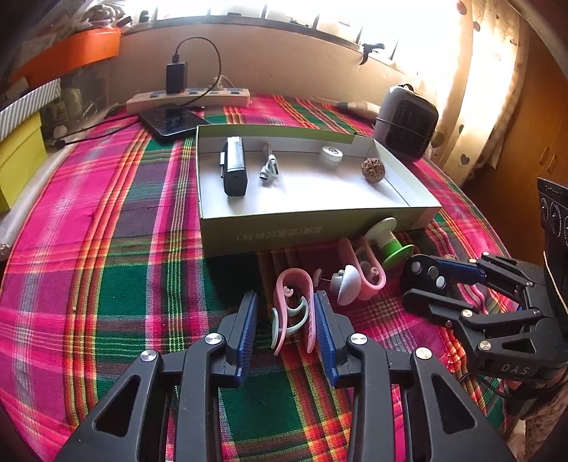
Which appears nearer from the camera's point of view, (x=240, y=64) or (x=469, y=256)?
(x=469, y=256)

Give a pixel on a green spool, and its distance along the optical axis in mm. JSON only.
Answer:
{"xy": [389, 242], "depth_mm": 156}

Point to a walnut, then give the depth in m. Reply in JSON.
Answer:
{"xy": [372, 170], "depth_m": 0.238}

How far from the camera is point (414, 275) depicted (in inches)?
5.92

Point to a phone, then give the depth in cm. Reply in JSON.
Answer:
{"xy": [171, 122], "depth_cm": 25.2}

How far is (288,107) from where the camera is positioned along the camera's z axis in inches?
16.37

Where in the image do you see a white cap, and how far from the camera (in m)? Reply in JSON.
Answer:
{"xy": [332, 154], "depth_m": 0.238}

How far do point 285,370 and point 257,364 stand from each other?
0.63 inches

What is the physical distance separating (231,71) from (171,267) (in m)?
0.54

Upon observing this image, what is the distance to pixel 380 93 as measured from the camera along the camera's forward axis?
0.54 m

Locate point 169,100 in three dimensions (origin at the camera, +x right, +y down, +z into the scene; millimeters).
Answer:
(-216, -267, 308)

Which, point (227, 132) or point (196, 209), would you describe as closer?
point (196, 209)

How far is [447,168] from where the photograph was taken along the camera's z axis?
0.75 metres

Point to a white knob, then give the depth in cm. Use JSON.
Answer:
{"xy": [345, 285], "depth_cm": 12.4}

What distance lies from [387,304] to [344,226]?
6.7 centimetres

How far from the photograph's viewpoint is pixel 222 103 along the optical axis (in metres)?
0.35

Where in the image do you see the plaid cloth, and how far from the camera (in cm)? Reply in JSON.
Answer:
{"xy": [106, 248], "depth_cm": 12.4}

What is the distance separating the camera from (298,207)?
0.19 m

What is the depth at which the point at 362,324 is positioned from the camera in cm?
13.1

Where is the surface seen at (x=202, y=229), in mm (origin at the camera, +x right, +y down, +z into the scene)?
(-45, -7, 117)

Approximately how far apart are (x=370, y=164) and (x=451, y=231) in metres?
0.15

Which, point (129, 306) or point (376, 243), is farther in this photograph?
point (376, 243)

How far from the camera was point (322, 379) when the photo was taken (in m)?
0.10
